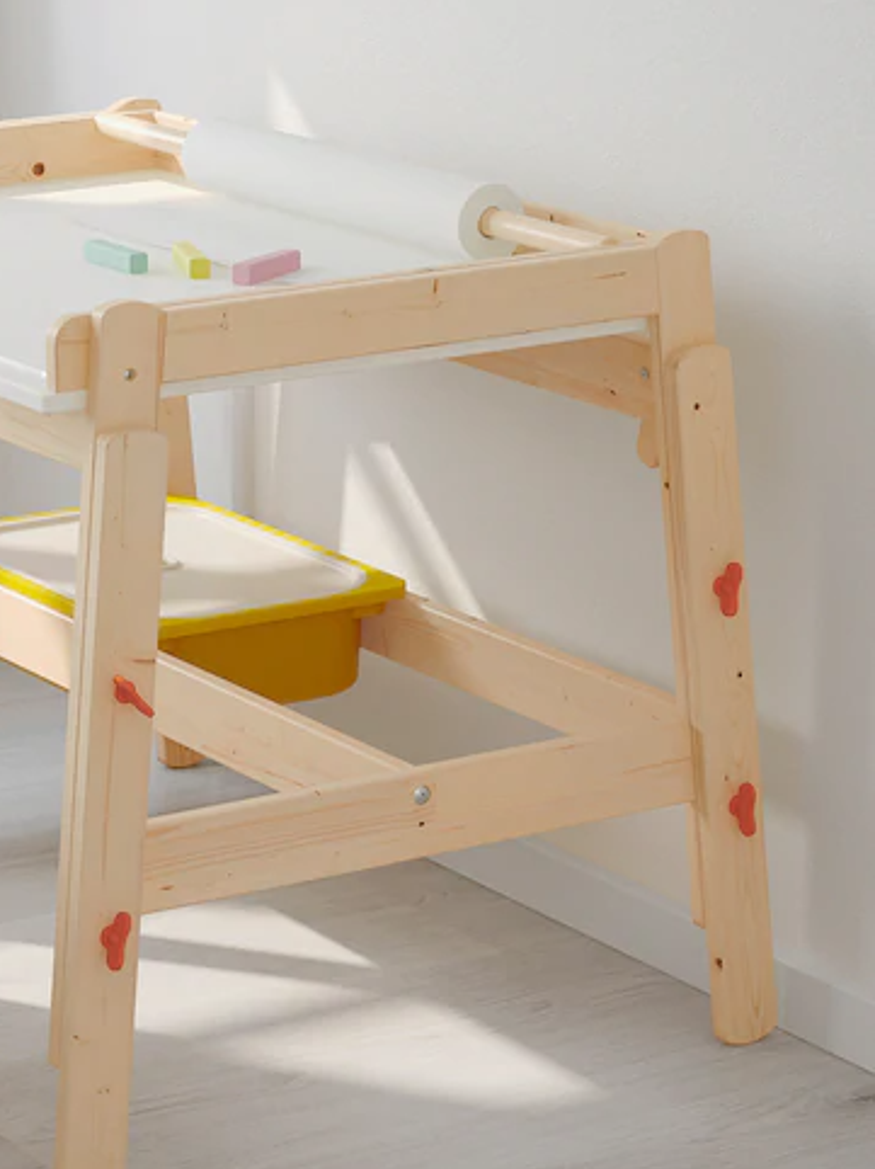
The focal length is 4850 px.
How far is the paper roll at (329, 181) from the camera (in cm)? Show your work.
Opposite edges: (178, 157), (507, 248)
True size ≈ 31.2 cm
Apparent size = √((507 − 178)² + (248 − 157)²) = 341 px
Depth = focal length × true size / apparent size = 4850 × 31.2 / 341 = 443.8 cm
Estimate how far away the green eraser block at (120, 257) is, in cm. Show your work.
Opposite edges: (83, 248), (149, 265)
True size ≈ 6.0 cm
Apparent size = √((149 − 83)² + (265 − 248)²) = 68 px
Depth = focal length × true size / apparent size = 4850 × 6.0 / 68 = 427.9 cm
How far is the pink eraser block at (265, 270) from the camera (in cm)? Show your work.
Opposite edges: (230, 277), (302, 260)
True size ≈ 6.3 cm
Apparent size = √((302 − 230)² + (277 − 260)²) = 74 px
Depth = focal length × true size / apparent size = 4850 × 6.3 / 74 = 412.9 cm
